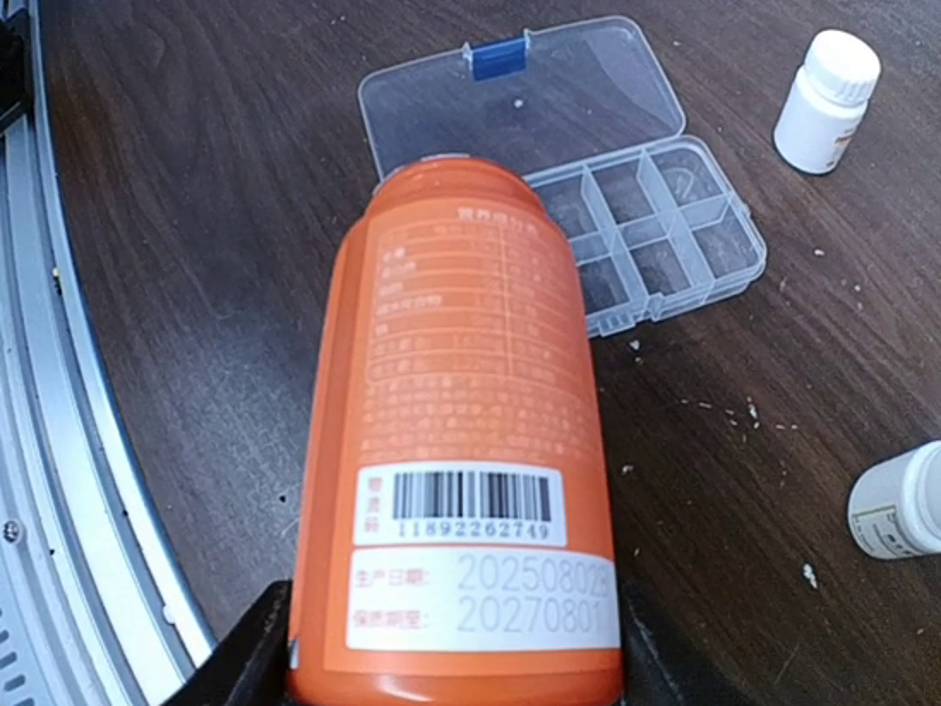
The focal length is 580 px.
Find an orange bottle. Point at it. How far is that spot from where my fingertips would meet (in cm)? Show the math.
Where the fingertips would meet: pixel (453, 610), depth ≈ 9.2 cm
Orange bottle: pixel (456, 590), depth ≈ 6.3 cm
Ahead = object depth - fingertip depth = 6.3 - 9.2 = -2.9 cm
Right of the fingertips ≈ 0.0 cm
Down from the fingertips ≈ -2.0 cm
Straight-line distance = √(ahead² + right² + down²) = √((-2.9)² + 0.0² + (-2.0)²) = 3.5 cm
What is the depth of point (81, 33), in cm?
37.2
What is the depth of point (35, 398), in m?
0.227
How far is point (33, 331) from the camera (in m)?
0.244
